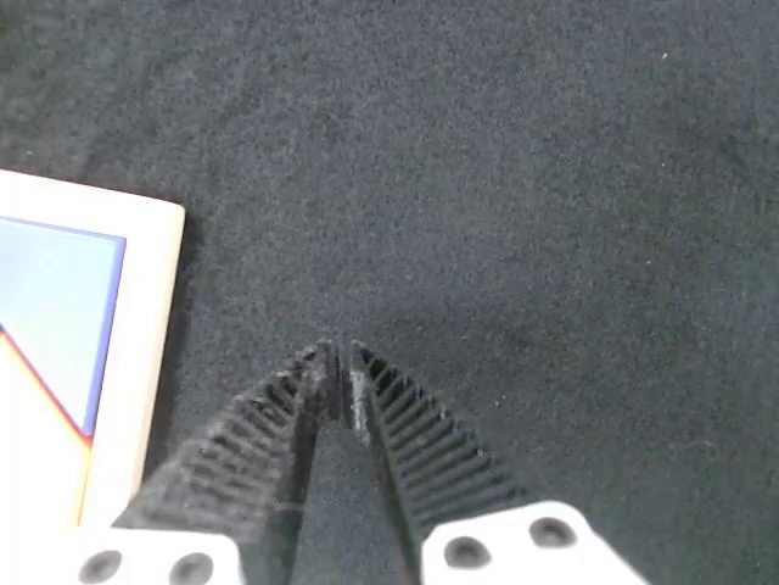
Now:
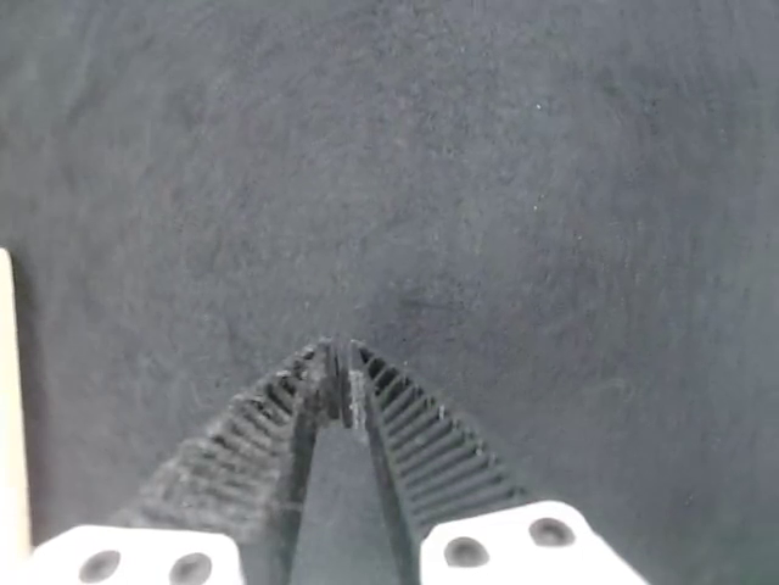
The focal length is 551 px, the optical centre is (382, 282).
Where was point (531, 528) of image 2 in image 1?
on the gripper
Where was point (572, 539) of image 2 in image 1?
on the gripper
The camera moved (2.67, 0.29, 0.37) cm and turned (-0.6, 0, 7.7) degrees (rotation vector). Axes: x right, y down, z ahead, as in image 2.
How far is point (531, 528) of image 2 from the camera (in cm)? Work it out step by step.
Match in image 1: it moves with the camera, so can't triangulate
Depth: about 7.7 cm
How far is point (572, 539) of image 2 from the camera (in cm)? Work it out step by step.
Match in image 1: it moves with the camera, so can't triangulate
Depth: about 7.5 cm
